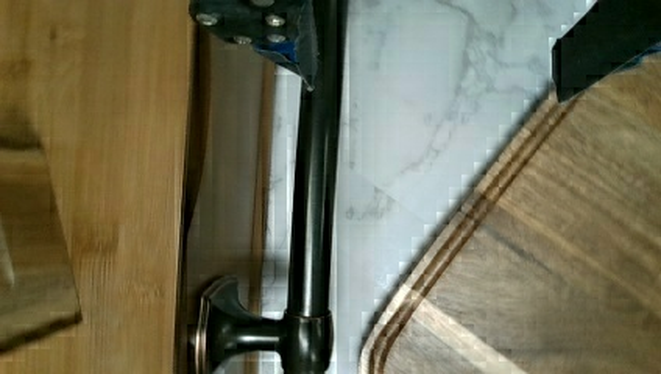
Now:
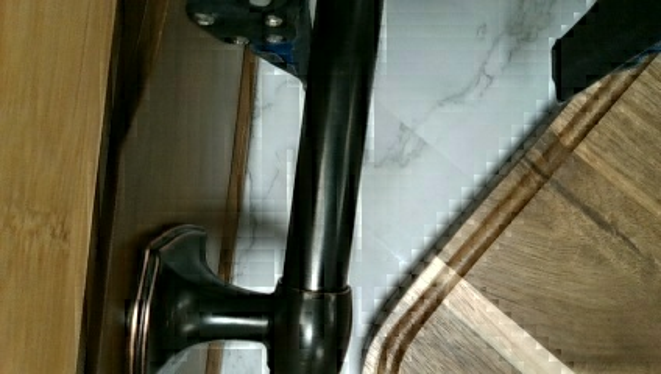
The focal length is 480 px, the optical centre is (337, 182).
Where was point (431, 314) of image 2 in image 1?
[404, 325]
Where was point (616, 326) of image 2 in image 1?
[539, 328]
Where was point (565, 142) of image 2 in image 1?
[489, 197]
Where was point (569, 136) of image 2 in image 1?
[492, 192]
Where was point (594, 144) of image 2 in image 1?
[511, 197]
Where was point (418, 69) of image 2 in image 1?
[384, 147]
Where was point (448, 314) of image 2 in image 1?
[416, 324]
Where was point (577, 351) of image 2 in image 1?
[513, 347]
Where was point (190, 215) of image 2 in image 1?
[229, 269]
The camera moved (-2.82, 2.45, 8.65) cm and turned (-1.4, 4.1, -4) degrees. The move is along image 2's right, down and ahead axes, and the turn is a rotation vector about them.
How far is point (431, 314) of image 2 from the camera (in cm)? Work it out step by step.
Same point in image 1: (404, 325)
Lens distortion: small
Corrected for the turn = (404, 325) rotated by (1.4, -4.1, 4) degrees = (359, 314)
Shift in x = 359 − 431 = -72 px
Pixels from centre = 359 − 337 = 22 px
Depth = (focal length × move right − pixels from centre × move ahead) / shift = (480 × (-2.82) − 22 × 8.65) / (-72) = (-1353.6 − 190.3) / (-72) = -1543.9 / (-72) = 21.4 cm
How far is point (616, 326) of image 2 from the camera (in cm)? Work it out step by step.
Same point in image 1: (539, 328)
Lens distortion: small
Corrected for the turn = (539, 328) rotated by (1.4, -4.1, 4) degrees = (489, 324)
Shift in x = 489 − 616 = -127 px
Pixels from centre = 489 − 337 = 152 px
Depth = (focal length × move right − pixels from centre × move ahead) / shift = (480 × (-2.82) − 152 × 8.65) / (-127) = (-1353.6 − 1314.8) / (-127) = -2668.4 / (-127) = 21.0 cm
